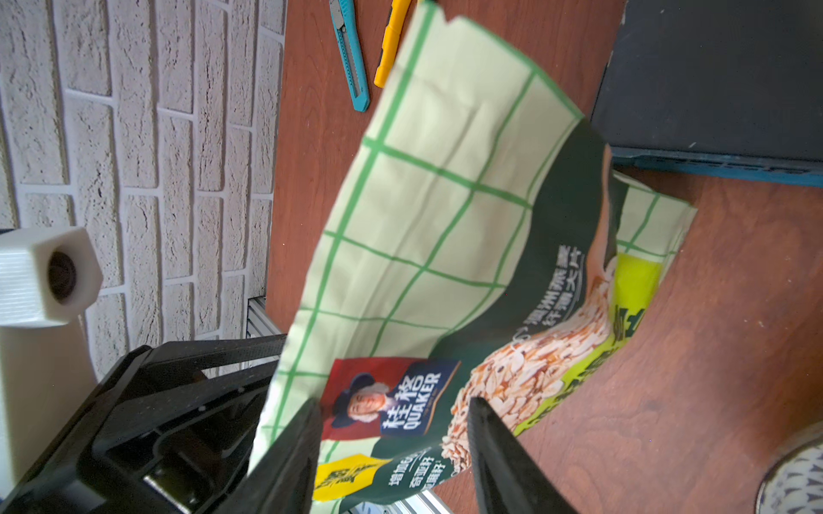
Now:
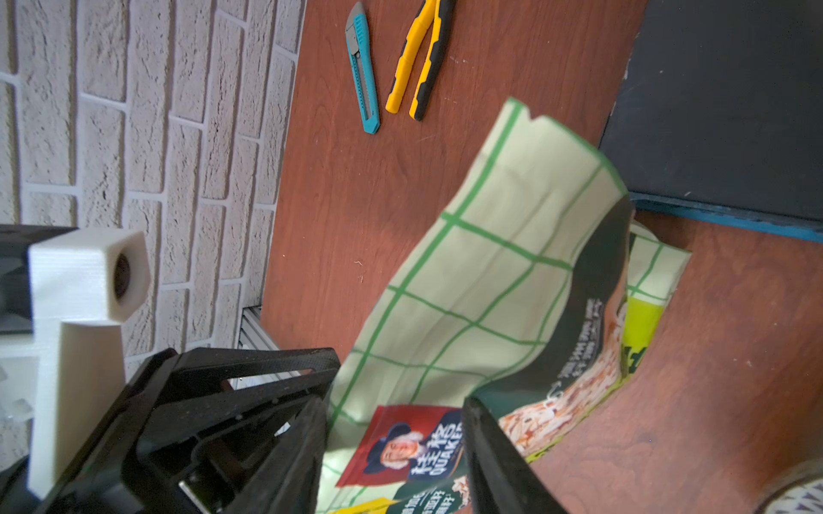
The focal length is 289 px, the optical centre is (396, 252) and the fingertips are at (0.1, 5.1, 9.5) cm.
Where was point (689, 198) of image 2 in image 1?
[694, 149]
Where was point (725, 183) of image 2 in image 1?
[734, 129]
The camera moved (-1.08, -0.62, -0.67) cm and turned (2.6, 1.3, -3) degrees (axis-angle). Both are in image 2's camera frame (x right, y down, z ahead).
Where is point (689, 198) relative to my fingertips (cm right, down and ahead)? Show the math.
Match in image 1: (694, 149)
Lens distortion: small, but non-square pixels can throw off triangulation
Depth ≈ 15.5 cm
Right of the camera ≈ 15.8 cm
Down from the camera ≈ -2.7 cm
From the fingertips = (right, down, depth) − fingertips = (15.8, -2.7, 15.5) − (0.1, 5.1, 9.5) = (15.7, -7.8, 6.0) cm
Between the fingers? no
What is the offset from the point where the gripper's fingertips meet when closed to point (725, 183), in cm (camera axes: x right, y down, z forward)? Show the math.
Match in image 1: (734, 129)
Lens distortion: small, but non-square pixels can throw off triangulation
Depth ≈ 14.7 cm
Right of the camera ≈ 16.8 cm
Down from the camera ≈ -3.3 cm
From the fingertips = (right, down, depth) − fingertips = (16.8, -3.3, 14.7) − (0.1, 5.1, 9.5) = (16.7, -8.4, 5.2) cm
Between the fingers? no
